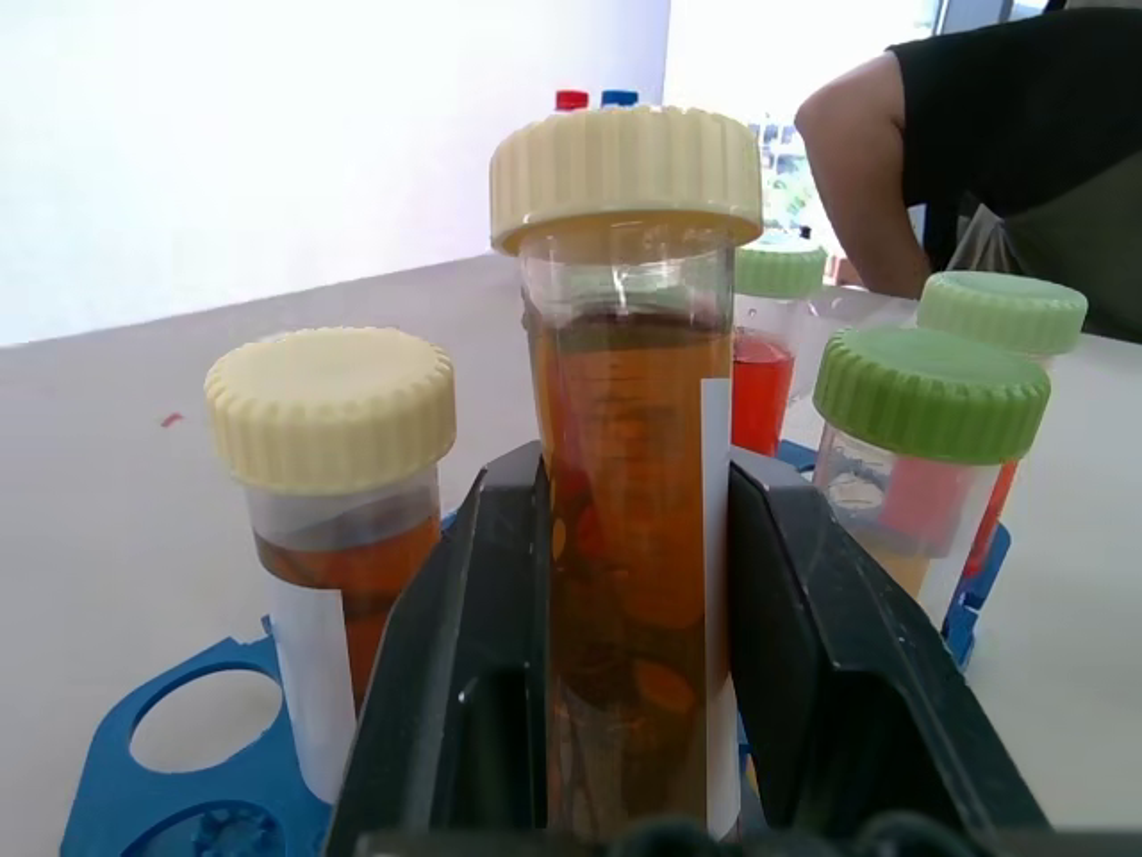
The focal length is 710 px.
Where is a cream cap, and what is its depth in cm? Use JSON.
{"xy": [334, 409], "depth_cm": 9.8}
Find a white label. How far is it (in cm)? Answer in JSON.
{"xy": [307, 616], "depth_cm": 11.3}
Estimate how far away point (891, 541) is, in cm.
12.7
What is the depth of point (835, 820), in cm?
6.4
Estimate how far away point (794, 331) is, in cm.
21.7
